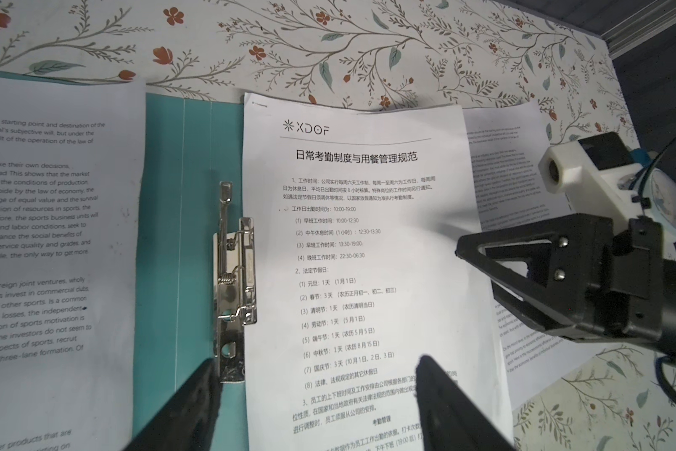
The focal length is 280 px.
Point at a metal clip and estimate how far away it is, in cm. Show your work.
Position in the image: (233, 245)
Edge pixels: (213, 282), (254, 282)
Apparent span = 254 − 213 = 41 px
Actual span ≈ 2.9 cm
Distance from the camera = focal length × actual span ÷ apparent span = 280 × 2.9 ÷ 41 = 19.8 cm
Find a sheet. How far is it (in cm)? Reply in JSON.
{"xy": [29, 154], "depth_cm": 18.9}
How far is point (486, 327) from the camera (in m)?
0.28
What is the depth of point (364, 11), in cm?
32.7
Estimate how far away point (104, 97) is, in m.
0.21
